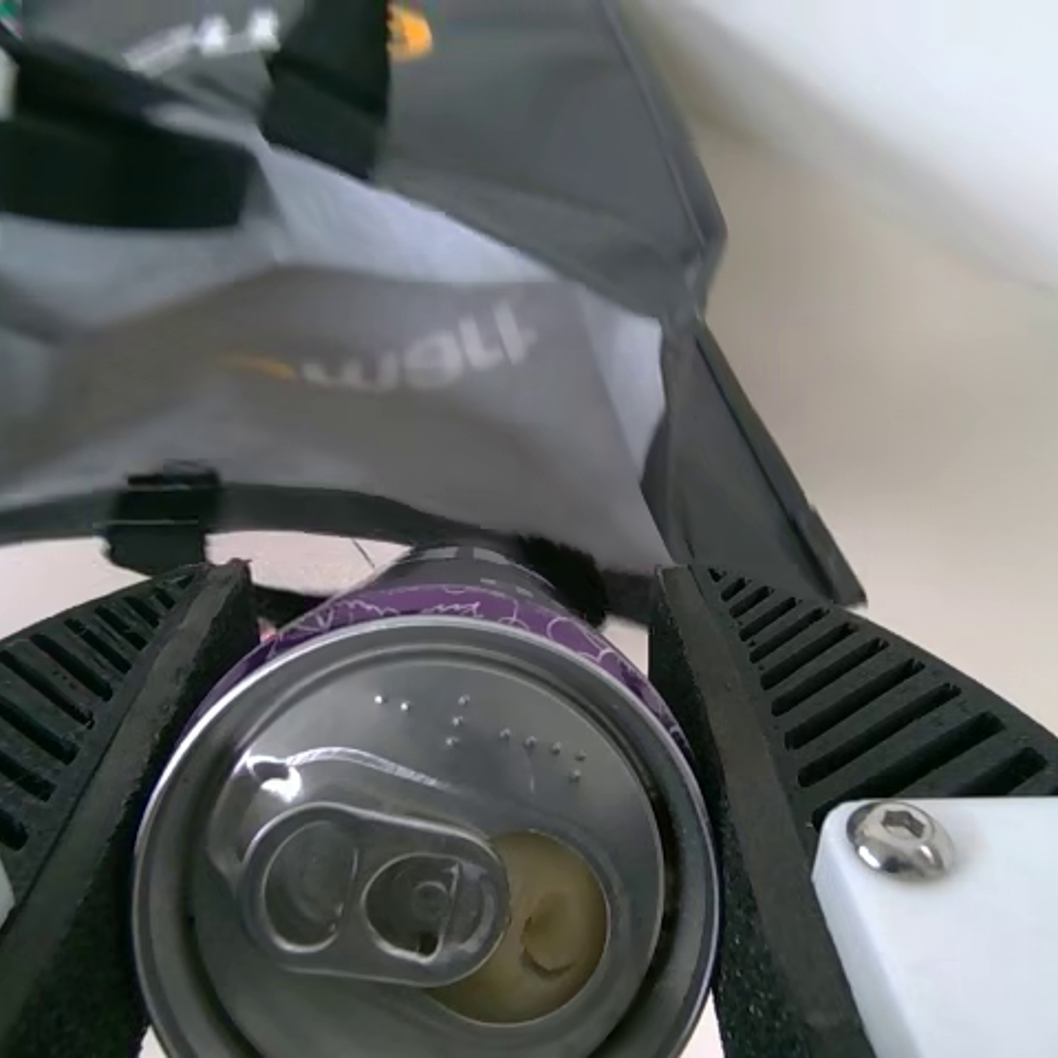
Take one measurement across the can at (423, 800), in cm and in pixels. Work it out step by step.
Physical size ≈ 5.0 cm
Edges: (153, 800), (699, 800)
Size in pixels = 699 - 153 = 546 px
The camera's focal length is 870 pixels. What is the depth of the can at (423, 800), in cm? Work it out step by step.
Distance = focal length × physical size / size in pixels = 870 × 5.0 / 546 = 8.0 cm
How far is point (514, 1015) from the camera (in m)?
0.078
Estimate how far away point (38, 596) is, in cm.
46.1
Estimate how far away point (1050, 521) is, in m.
0.393
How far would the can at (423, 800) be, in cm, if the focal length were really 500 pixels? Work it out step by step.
Distance = focal length × physical size / size in pixels = 500 × 5.0 / 546 = 4.6 cm
